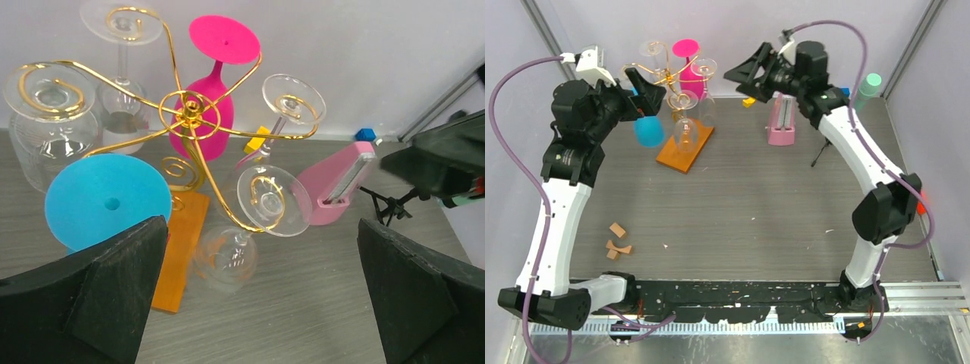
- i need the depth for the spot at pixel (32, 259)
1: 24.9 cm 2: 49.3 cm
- 2
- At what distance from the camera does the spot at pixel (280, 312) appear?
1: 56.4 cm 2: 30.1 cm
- 1
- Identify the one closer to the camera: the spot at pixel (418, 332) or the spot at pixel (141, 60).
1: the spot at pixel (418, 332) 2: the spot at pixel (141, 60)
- 1
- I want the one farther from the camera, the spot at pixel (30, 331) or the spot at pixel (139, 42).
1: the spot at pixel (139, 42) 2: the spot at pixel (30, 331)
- 1
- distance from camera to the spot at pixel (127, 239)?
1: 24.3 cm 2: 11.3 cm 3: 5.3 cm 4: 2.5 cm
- 2
